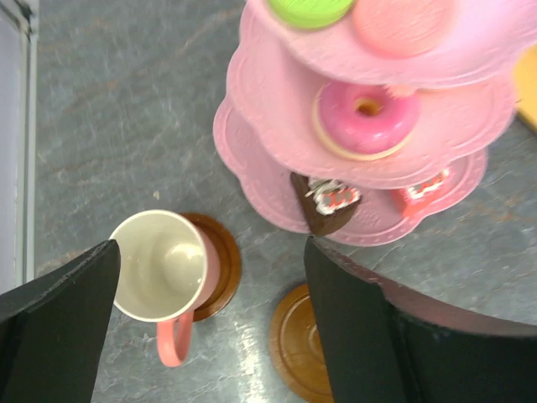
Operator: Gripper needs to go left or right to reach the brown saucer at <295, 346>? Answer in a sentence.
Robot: Relative to the gripper, the brown saucer at <295, 346> is on the right.
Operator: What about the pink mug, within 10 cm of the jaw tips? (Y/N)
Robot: N
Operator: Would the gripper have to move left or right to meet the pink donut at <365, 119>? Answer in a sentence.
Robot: To bring the tool in line with the pink donut at <365, 119>, nudge it right.
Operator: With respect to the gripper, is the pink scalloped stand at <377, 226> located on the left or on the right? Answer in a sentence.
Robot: In the photo, the pink scalloped stand at <377, 226> is found to the right of the gripper.
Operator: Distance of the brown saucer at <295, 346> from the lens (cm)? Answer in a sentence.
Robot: Relative to the camera, the brown saucer at <295, 346> sits at a depth of 32.9 cm.
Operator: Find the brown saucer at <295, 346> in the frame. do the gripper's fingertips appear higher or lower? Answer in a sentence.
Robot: In the frame, the gripper's fingertips appear higher than the brown saucer at <295, 346>.
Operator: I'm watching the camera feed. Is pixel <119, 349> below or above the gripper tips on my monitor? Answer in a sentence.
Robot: In the image, pixel <119, 349> is below the gripper tips.
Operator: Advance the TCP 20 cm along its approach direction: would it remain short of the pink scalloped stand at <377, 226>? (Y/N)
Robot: N
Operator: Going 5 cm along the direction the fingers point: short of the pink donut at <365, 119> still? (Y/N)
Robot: Y
